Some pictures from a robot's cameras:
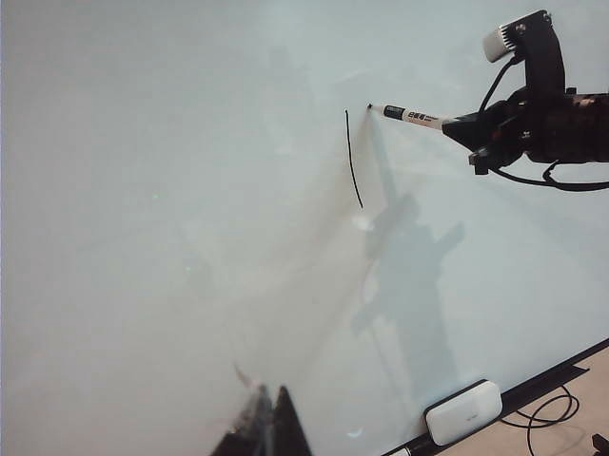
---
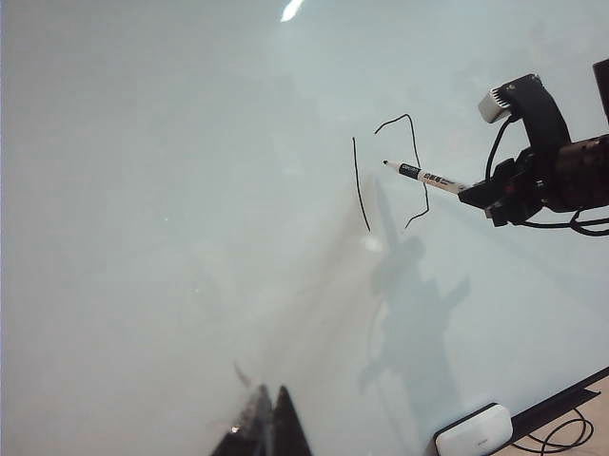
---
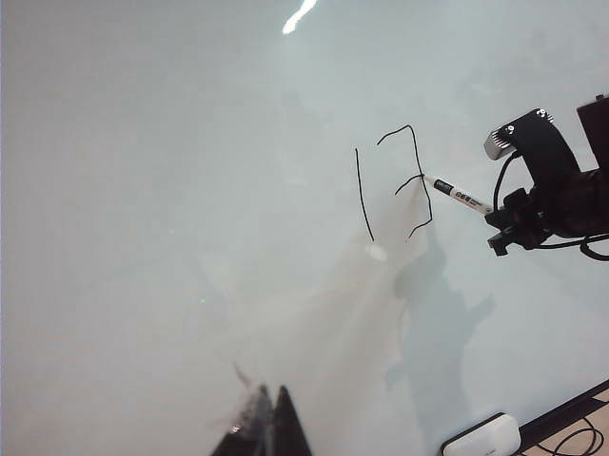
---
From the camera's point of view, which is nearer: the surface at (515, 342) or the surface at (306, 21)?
The surface at (306, 21).
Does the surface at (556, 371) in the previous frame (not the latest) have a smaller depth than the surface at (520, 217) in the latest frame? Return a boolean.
False
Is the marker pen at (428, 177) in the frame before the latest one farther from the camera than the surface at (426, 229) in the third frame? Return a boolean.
False
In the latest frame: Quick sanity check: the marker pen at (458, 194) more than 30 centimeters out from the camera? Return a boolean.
True
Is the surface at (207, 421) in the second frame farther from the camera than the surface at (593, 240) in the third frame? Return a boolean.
True
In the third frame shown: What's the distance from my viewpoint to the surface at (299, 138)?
55.7 centimeters.
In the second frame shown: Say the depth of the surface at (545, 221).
67.7 centimeters.
